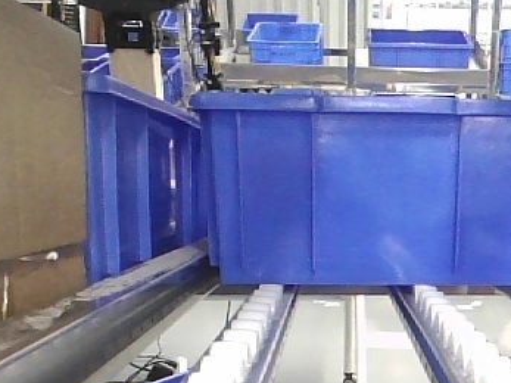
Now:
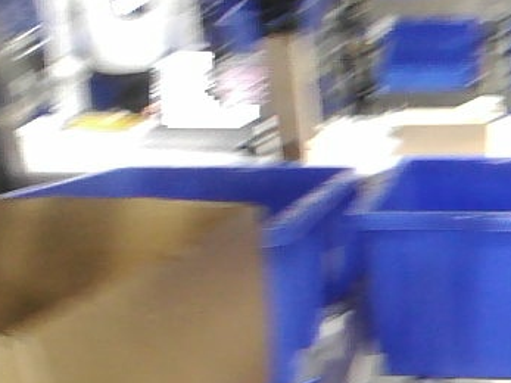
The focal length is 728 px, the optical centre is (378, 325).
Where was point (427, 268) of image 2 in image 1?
[267, 156]
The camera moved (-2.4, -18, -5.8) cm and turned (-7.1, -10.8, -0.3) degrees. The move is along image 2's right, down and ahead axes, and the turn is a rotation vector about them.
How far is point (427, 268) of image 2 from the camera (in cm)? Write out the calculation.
Same point in image 1: (267, 156)
Lens distortion: small
Without the rotation = (267, 156) rotated by (7.1, 10.8, 0.3) degrees = (405, 60)
Parallax in y = 60 − 268 = -208 px
Pixels from centre = 60 − 325 = -265 px
Depth = (focal length × move down − pixels from centre × move ahead) / parallax = (728 × (-18) − (-265) × (-5.8)) / (-208) = (-13104 − 1537) / (-208) = -14641 / (-208) = 70.4 cm
